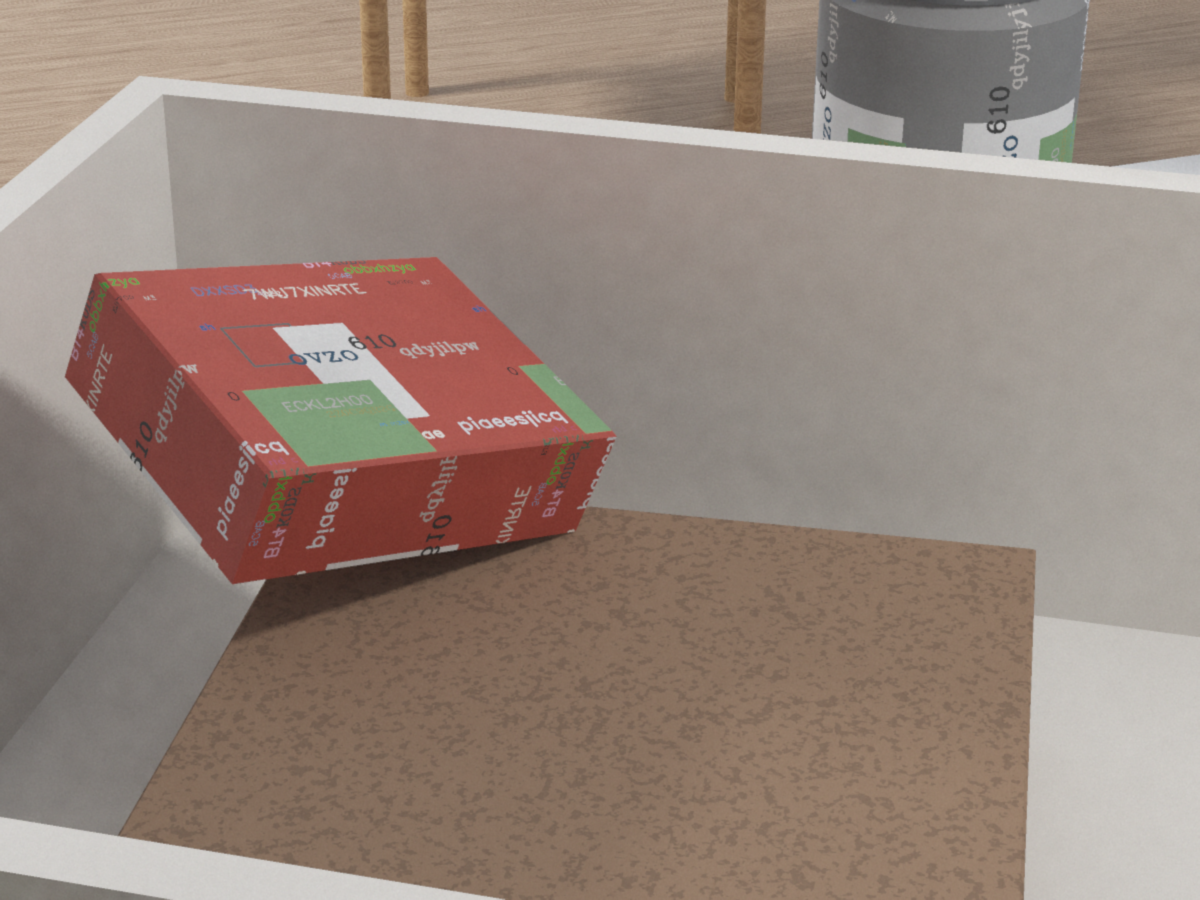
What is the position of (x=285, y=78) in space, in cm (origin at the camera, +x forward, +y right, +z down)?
(288.2, -38.0, -44.9)

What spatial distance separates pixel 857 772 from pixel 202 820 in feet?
0.406

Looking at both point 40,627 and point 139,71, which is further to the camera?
point 139,71

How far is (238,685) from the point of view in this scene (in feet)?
1.573

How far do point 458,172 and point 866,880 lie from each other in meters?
0.227

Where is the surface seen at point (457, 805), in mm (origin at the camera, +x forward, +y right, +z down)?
(445, -27, 66)

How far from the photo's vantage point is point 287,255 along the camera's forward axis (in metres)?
0.603

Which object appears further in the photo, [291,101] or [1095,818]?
[291,101]

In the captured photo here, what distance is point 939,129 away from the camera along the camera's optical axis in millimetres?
613

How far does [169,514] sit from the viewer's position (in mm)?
627

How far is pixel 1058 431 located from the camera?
0.575 metres

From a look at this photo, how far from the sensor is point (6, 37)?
3.007 meters

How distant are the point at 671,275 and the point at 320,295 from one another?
9.7 centimetres

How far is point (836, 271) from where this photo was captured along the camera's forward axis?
56.9 cm

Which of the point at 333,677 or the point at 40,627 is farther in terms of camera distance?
the point at 40,627

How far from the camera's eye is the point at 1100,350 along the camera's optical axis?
56.2 cm

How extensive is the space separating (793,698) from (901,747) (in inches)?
1.01
